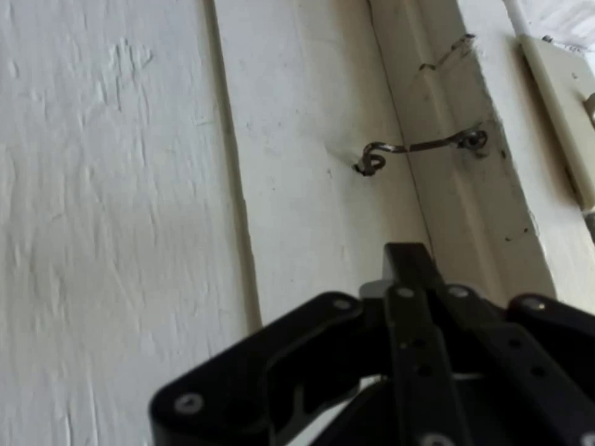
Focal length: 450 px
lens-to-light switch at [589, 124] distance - 25 centimetres
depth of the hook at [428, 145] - 24 centimetres
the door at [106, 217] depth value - 20 centimetres
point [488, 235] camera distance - 24 centimetres
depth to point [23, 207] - 19 centimetres
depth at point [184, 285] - 20 centimetres
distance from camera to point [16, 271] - 18 centimetres
